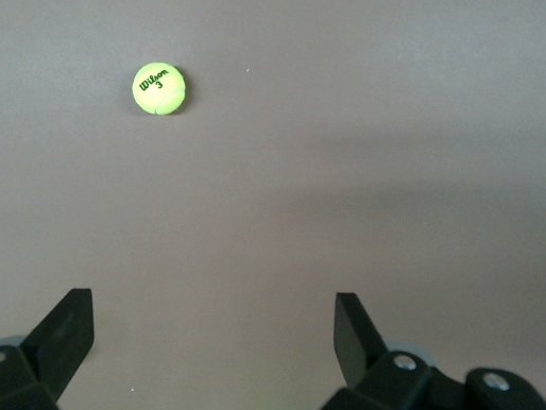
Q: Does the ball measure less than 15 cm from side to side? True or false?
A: true
